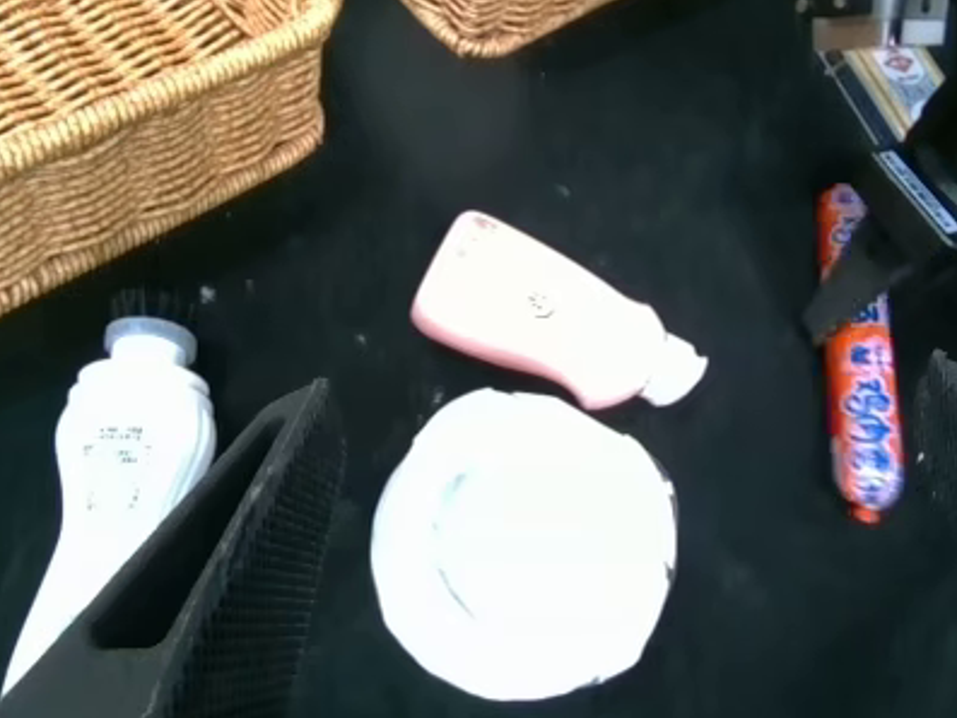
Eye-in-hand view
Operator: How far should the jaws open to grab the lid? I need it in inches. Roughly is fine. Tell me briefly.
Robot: Maybe 4 inches.
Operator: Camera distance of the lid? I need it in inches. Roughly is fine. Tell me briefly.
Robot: 10 inches from the camera.
